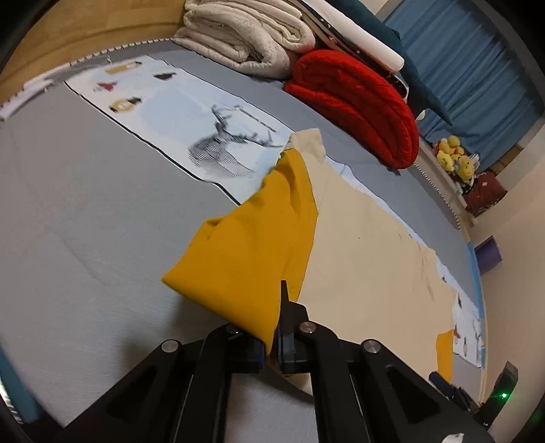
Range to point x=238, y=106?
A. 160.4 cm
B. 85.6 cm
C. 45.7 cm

C

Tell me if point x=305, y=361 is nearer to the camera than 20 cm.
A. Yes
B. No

A

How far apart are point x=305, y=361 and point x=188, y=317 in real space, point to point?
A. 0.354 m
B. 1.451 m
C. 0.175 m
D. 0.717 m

C

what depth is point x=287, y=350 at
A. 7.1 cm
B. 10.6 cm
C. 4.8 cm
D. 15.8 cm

A

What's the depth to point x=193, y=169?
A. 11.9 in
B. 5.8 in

A

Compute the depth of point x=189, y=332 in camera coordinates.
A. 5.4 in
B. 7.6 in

B

